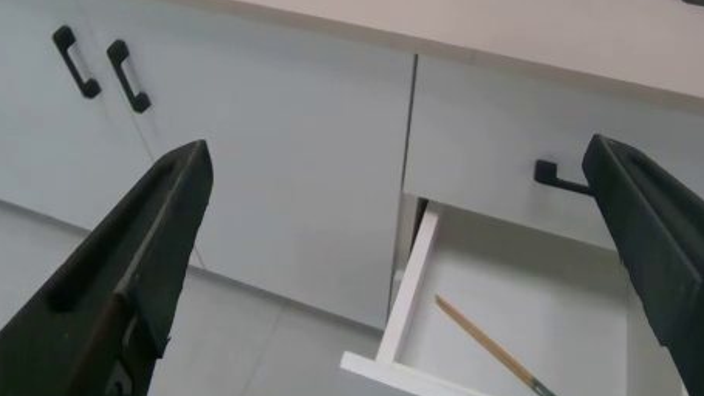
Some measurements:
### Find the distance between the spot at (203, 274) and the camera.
approx. 111.8 centimetres

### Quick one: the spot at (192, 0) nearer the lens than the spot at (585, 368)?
yes

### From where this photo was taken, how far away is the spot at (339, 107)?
approx. 54.5 centimetres

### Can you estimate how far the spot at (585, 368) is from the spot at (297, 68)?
approx. 54.6 centimetres

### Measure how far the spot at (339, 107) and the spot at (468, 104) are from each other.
approx. 14.0 centimetres

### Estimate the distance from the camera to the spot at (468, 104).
approx. 48.4 centimetres

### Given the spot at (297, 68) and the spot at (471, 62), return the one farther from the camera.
the spot at (297, 68)

